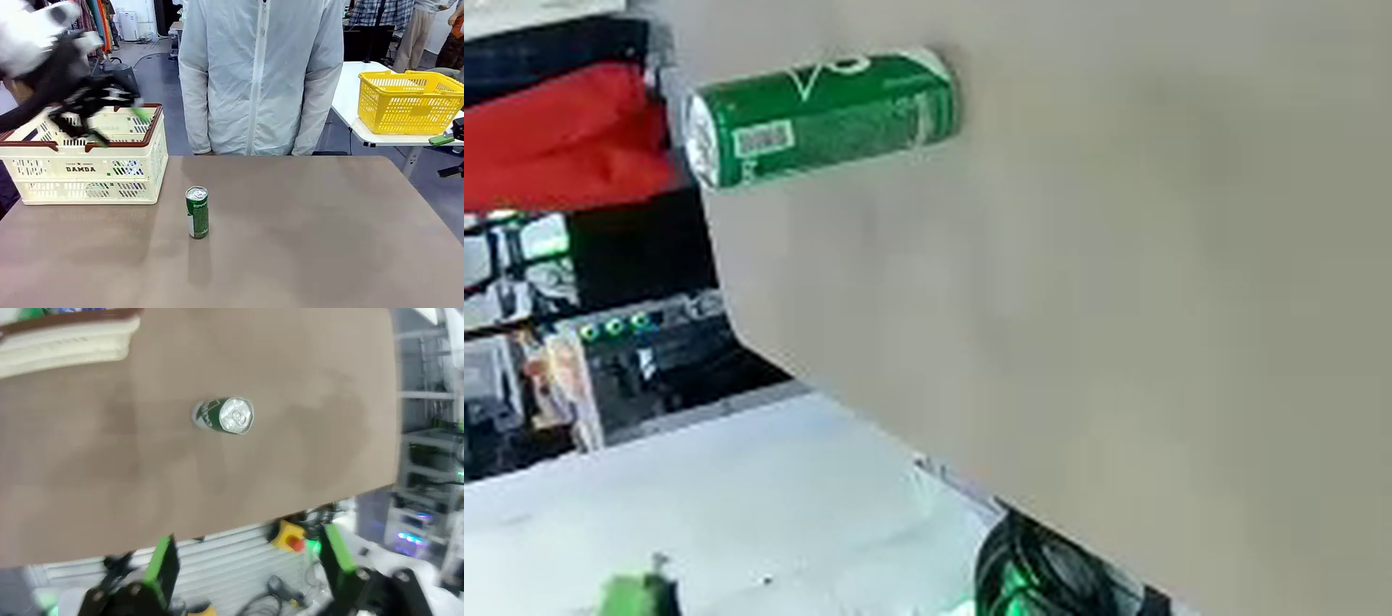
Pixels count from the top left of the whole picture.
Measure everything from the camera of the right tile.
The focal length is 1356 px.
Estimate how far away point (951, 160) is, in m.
0.714
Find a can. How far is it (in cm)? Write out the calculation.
Position in the image: (823, 113)
Opposite edges: (686, 145), (958, 89)
Apparent size = √((958 − 686)² + (145 − 89)²) = 278 px
True size ≈ 14.1 cm
Depth = focal length × true size ÷ apparent size = 1356 × 14.1 ÷ 278 = 68.8 cm
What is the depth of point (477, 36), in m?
1.952
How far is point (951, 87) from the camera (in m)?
0.693
